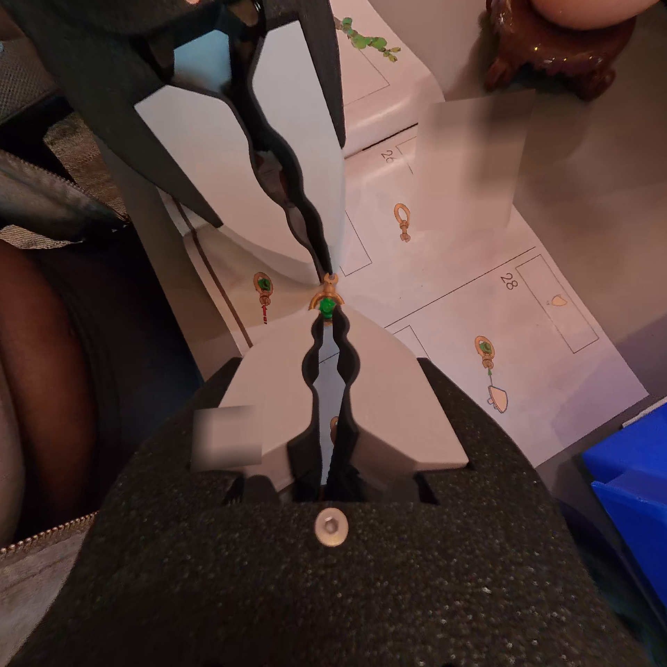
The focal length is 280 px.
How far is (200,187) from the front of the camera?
101 millimetres

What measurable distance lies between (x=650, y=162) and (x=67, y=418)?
1.200 ft

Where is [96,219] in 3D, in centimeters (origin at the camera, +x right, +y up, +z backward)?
(-20.0, 9.7, -23.6)

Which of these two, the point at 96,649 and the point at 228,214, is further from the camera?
the point at 228,214

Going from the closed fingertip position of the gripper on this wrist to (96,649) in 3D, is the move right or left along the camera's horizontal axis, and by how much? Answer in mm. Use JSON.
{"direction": "left", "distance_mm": 30}

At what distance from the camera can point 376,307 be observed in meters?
0.152

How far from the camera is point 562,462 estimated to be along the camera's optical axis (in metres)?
0.139

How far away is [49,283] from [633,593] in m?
0.336

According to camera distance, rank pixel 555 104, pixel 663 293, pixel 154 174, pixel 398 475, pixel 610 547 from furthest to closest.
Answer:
pixel 555 104, pixel 663 293, pixel 610 547, pixel 154 174, pixel 398 475

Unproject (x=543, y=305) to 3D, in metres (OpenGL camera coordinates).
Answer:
(0.115, 0.015, -0.153)

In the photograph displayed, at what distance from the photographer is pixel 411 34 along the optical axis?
7.20 inches

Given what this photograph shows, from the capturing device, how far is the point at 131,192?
16.2 centimetres

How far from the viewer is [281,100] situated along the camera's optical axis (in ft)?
0.337

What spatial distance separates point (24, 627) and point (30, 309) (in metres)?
0.145

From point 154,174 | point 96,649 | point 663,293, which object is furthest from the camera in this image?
point 663,293

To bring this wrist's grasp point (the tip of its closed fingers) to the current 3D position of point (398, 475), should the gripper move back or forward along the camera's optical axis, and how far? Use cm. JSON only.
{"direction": "back", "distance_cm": 7.9}

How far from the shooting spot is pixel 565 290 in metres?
0.155

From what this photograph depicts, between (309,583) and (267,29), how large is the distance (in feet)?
0.494

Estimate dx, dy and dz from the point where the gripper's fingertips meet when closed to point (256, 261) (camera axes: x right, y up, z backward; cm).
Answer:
(-4.1, 3.0, -1.2)

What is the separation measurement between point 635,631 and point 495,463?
12.7 cm

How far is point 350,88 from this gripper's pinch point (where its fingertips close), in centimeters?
14.6

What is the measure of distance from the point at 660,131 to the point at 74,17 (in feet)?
0.950

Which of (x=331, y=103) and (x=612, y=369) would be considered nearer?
(x=331, y=103)

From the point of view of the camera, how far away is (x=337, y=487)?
0.446 feet

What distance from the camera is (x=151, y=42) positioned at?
0.269 feet

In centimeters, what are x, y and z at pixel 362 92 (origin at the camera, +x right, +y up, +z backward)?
(1.8, 14.9, -17.3)

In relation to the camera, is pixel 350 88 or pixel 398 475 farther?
pixel 350 88
